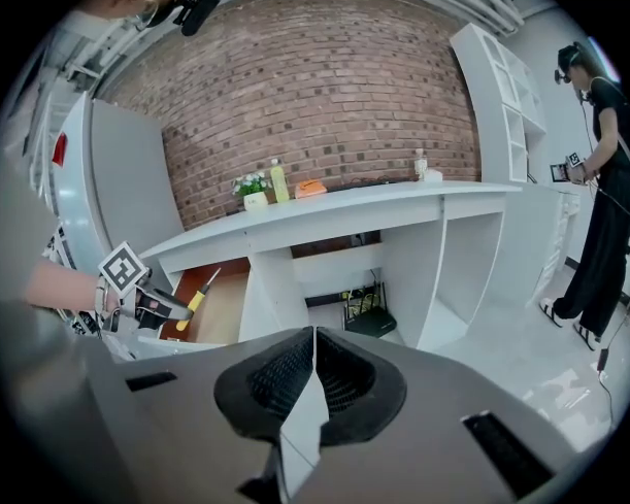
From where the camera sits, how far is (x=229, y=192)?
818 mm

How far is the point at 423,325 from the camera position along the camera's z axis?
19.75 inches

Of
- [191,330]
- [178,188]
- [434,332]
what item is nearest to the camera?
[191,330]

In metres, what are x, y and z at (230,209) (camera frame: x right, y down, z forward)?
(-0.509, -0.255, 0.857)

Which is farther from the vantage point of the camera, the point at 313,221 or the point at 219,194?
the point at 219,194

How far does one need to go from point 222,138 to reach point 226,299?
2.853ft

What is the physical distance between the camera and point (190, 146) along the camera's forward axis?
2.254 ft

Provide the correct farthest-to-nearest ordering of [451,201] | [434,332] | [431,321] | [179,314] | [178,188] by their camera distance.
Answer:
[178,188] > [431,321] > [434,332] > [451,201] > [179,314]

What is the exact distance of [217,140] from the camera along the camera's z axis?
2.281 feet

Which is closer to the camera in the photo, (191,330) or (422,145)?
(191,330)

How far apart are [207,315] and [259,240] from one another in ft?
1.04

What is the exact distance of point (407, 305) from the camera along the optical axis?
2.017 feet

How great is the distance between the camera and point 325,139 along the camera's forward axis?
28.93 inches

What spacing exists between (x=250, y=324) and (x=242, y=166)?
2.726 ft

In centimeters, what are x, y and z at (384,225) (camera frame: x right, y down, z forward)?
(16.7, -6.5, 35.5)

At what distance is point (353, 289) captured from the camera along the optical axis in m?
1.01

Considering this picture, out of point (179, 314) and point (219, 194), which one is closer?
point (179, 314)

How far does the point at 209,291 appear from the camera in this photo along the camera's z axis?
1.601ft

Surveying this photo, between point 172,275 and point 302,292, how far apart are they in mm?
724

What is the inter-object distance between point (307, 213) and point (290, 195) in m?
0.57

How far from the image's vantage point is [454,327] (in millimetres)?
624

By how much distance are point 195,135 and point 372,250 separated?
4.125 ft

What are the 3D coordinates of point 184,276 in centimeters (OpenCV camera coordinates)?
(-43.1, 8.1, 42.2)
